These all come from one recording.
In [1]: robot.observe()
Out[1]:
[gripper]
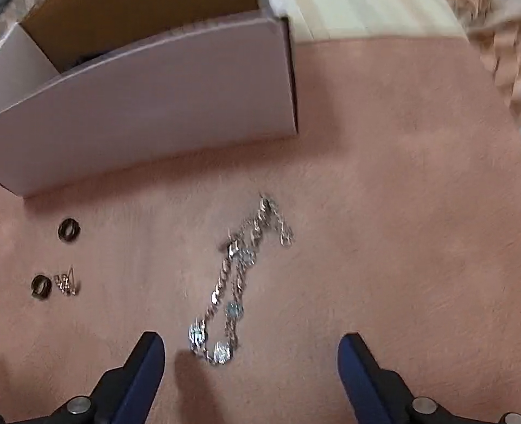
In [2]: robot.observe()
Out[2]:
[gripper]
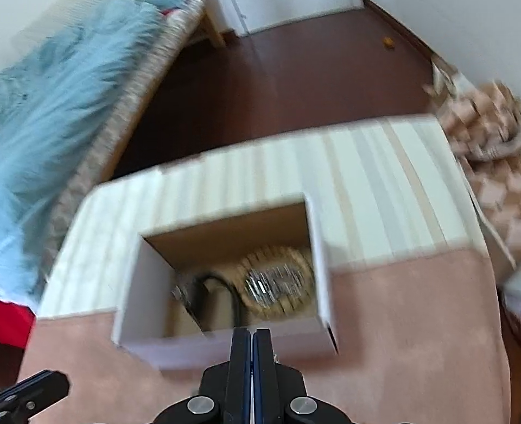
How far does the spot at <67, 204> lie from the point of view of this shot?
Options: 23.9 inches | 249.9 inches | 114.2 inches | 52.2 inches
23.9 inches
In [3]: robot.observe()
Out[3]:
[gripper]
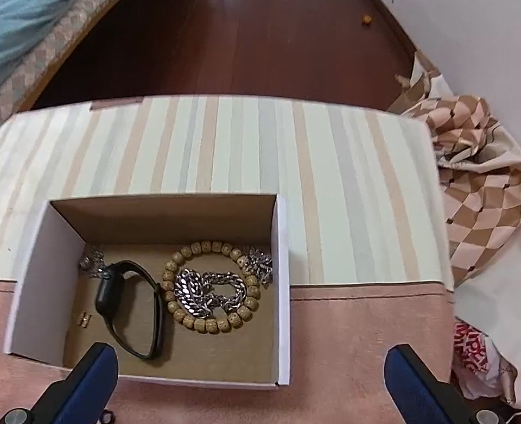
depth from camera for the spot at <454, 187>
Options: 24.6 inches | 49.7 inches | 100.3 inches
24.6 inches
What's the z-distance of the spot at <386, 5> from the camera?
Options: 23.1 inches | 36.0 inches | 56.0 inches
56.0 inches
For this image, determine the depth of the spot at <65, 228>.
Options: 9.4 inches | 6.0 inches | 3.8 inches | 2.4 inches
9.4 inches
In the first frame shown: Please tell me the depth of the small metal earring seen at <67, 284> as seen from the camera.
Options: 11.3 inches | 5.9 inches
5.9 inches
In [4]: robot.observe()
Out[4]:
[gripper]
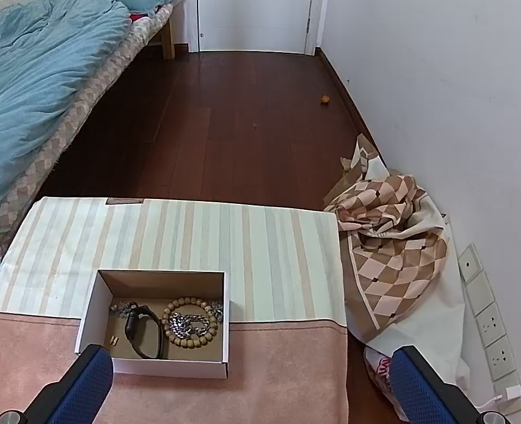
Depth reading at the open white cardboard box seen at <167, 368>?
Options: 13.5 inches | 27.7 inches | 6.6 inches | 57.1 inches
13.5 inches
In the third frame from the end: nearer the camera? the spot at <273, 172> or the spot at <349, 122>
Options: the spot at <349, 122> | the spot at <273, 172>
the spot at <273, 172>
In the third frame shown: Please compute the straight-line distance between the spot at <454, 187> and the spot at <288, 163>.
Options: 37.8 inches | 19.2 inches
19.2 inches
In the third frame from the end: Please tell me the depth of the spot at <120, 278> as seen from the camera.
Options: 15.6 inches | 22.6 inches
15.6 inches
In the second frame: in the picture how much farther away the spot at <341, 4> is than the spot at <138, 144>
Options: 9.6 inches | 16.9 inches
16.9 inches
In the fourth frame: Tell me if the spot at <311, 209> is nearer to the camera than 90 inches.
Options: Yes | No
Yes
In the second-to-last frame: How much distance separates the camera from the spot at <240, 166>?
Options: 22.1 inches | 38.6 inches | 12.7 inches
12.7 inches
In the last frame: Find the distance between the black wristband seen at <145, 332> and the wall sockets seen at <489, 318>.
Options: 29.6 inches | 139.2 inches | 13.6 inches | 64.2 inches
29.6 inches
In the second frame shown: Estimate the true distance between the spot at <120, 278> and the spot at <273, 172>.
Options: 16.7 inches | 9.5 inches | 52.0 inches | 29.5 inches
9.5 inches
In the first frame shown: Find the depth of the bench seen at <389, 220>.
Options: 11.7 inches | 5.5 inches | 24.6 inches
5.5 inches
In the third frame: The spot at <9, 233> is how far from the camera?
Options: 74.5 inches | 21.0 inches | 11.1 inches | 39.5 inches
11.1 inches
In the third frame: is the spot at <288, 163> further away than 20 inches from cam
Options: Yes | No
No
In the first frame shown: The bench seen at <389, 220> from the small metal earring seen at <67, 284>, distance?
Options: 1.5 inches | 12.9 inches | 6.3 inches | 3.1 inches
6.3 inches
